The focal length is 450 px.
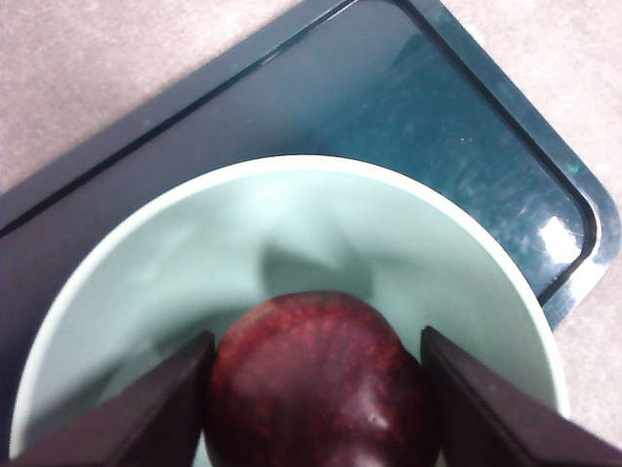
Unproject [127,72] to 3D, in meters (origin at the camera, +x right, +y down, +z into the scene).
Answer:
(-0.069, -0.061, 0.172)

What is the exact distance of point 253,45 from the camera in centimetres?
17.9

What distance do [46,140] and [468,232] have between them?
0.479 feet

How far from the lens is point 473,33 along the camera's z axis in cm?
20.2

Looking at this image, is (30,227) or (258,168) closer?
(258,168)

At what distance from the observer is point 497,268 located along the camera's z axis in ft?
0.373

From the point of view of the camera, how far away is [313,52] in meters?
0.183

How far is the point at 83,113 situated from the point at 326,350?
131 mm

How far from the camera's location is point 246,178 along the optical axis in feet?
0.365

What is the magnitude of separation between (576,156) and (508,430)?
15.2cm

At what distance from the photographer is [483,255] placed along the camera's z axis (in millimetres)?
115

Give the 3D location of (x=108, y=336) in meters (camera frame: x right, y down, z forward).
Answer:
(-0.050, 0.025, 0.111)

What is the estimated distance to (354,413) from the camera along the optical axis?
0.089m

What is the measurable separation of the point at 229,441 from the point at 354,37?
161 millimetres

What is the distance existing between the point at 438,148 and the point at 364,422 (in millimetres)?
126

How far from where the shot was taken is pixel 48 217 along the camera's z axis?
0.154m

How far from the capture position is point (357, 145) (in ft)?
0.583

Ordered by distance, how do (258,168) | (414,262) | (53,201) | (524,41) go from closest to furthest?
(258,168) → (414,262) → (53,201) → (524,41)

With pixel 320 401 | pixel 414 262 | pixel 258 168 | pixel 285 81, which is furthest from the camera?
pixel 285 81

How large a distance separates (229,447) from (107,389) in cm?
3.9

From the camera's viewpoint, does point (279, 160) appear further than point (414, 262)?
No

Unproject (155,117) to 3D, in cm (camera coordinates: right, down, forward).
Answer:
(-5.7, -4.3, 16.7)

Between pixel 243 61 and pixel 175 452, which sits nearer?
pixel 175 452
